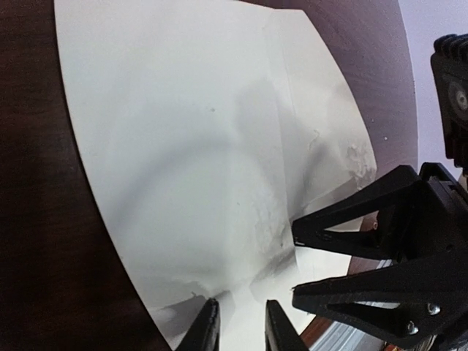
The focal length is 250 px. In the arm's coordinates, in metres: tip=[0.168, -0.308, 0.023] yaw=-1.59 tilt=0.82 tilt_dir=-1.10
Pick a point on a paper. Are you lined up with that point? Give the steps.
Paper: at (207, 112)
Going straight down, the gripper lands at: (217, 295)
Gap right in the image ≈ -0.006 m
Gap up in the image ≈ 0.080 m
Image right, in the arm's axes = (cos(yaw), sin(yaw)) = (cos(-1.59), sin(-1.59)) = (-0.019, -1.000)
Image up, in the arm's axes = (-sin(yaw), cos(yaw)) = (1.000, -0.019)
Move = gap right · image right + gap up · image up = -0.006 · (-0.019, -1.000) + 0.080 · (1.000, -0.019) = (0.080, 0.004) m
Goal = tip + move = (0.168, -0.308) + (0.080, 0.004) = (0.248, -0.304) m
Length of the move = √(0.080² + 0.004²) = 0.080 m
Lined up (within 0.02 m)? 0.080 ≥ 0.02, so no
